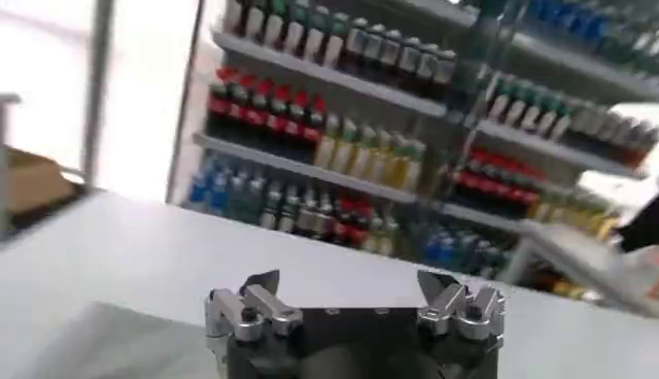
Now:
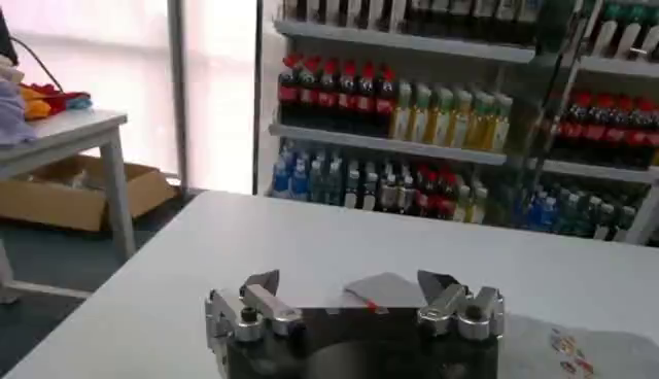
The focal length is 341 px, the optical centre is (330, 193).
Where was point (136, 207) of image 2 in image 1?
[19, 200]
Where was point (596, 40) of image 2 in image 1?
[492, 109]
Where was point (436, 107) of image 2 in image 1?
[358, 142]
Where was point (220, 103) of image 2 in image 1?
[143, 102]
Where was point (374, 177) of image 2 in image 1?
[293, 200]
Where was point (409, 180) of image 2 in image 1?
[326, 207]
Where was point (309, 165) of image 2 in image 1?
[230, 180]
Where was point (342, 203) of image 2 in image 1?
[258, 222]
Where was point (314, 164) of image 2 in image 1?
[235, 179]
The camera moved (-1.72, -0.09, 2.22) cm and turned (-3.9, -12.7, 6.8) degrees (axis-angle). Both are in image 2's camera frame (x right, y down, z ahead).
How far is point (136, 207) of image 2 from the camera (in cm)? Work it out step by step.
Same point in image 1: (19, 200)
Lens distortion: small
With the camera's turn undone = (19, 200) rotated by (3.9, 12.7, -6.8) degrees = (137, 205)
Disparity in y = 205 - 207 = -2 px, too small to triangulate
Estimated depth ≈ 175.5 cm
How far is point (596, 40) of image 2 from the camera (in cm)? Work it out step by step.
Same point in image 1: (492, 109)
Lens distortion: small
With the camera's turn undone = (492, 109) rotated by (3.9, 12.7, -6.8) degrees = (587, 43)
Disparity in x = 587 - 596 = -9 px, too small to triangulate
Estimated depth ≈ 114.2 cm
